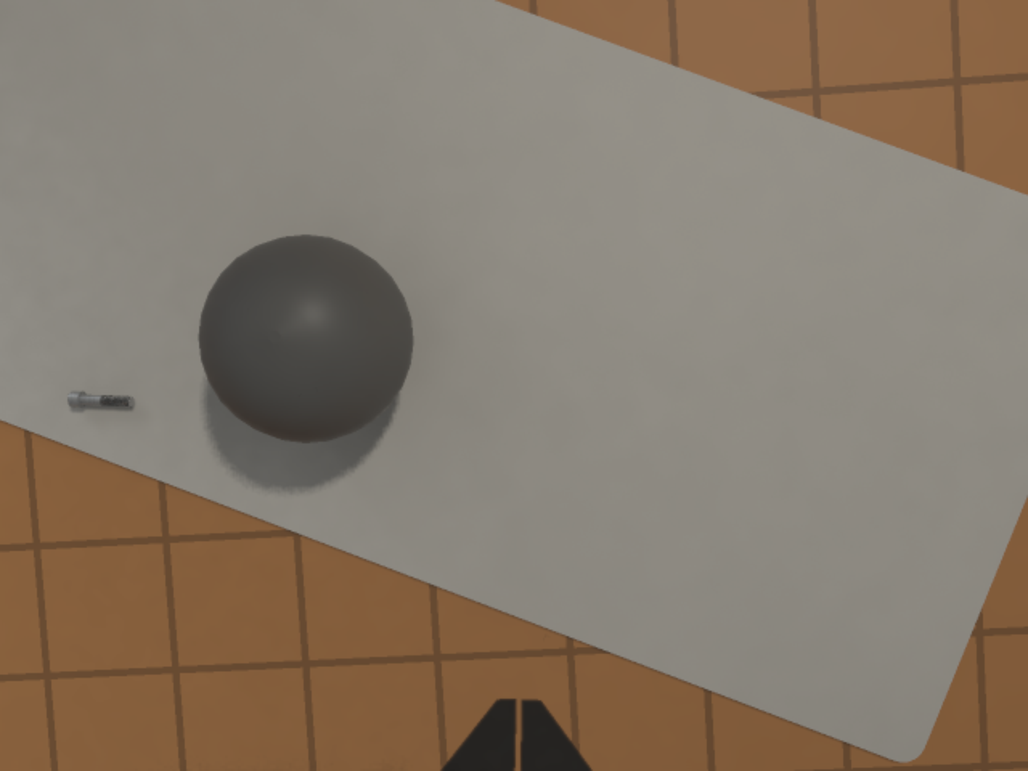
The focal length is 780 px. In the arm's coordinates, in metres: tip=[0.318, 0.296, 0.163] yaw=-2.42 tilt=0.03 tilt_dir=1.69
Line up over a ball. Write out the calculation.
Ball: pixel (305, 338)
Where the gripper would land: (530, 521)
Offset right in the image ≈ -0.064 m
Offset up in the image ≈ 0.065 m
Image right, in the arm's axes = (cos(yaw), sin(yaw)) = (cos(-2.42), sin(-2.42)) = (-0.751, -0.661)
Image up, in the arm's axes = (-sin(yaw), cos(yaw)) = (0.661, -0.751)
Move = offset right × image right + offset up × image up = -0.064 × (-0.751, -0.661) + 0.065 × (0.661, -0.751) = (0.091, -0.007) m
New position = tip + move = (0.318, 0.296) + (0.091, -0.007) = (0.409, 0.289) m
Length of the move = √(0.091² + (-0.007)²) = 0.091 m
Lined up already (within 0.02 m)? 0.091 ≥ 0.02, so no
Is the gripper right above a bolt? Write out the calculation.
Bolt: pixel (100, 400)
Where the gripper would land: (530, 521)
Offset right in the image ≈ -0.158 m
Offset up in the image ≈ 0.042 m
Image right, in the arm's axes = (cos(yaw), sin(yaw)) = (cos(-2.42), sin(-2.42)) = (-0.751, -0.661)
Image up, in the arm's axes = (-sin(yaw), cos(yaw)) = (0.661, -0.751)
Move = offset right × image right + offset up × image up = -0.158 × (-0.751, -0.661) + 0.042 × (0.661, -0.751) = (0.146, 0.073) m
New position = tip + move = (0.318, 0.296) + (0.146, 0.073) = (0.464, 0.369) m
Length of the move = √(0.146² + 0.073²) = 0.163 m
Lined up (within 0.02 m)? 0.163 ≥ 0.02, so no
